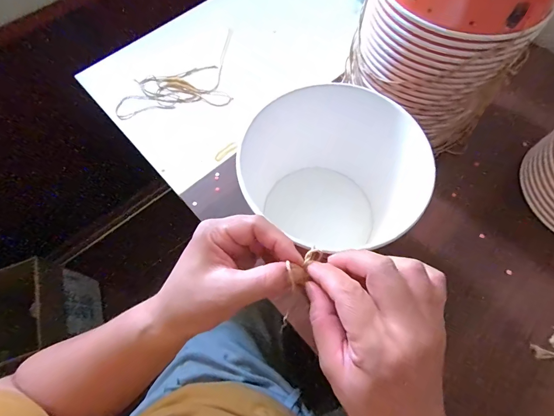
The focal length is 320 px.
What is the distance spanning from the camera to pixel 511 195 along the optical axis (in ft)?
1.325

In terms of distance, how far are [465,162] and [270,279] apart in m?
0.347

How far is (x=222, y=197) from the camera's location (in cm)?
40.8

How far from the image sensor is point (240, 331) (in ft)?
1.777

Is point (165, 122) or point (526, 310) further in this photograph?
point (165, 122)

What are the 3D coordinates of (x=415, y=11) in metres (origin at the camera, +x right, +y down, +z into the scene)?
(0.123, -0.176, 0.285)

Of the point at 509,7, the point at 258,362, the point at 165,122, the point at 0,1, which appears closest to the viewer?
the point at 509,7

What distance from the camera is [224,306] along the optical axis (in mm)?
212

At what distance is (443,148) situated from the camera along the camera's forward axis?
0.421m

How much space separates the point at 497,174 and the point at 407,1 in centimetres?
25.4

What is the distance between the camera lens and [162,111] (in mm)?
464

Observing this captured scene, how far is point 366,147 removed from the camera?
12.68 inches

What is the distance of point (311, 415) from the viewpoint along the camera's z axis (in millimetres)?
482

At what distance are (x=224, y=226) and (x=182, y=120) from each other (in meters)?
0.287

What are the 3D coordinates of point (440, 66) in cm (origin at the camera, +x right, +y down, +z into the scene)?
(15.5, -13.5, 30.5)

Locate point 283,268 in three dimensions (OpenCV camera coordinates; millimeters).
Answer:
(3, 42, 219)

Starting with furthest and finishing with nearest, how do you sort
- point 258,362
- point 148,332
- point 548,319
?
point 258,362, point 548,319, point 148,332

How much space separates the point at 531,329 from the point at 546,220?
0.128m

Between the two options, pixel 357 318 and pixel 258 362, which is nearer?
pixel 357 318

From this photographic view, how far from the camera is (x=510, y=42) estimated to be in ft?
0.921

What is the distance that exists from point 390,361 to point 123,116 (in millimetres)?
468

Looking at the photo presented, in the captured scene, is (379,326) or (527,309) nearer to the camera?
(379,326)

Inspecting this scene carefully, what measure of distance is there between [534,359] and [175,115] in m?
0.521
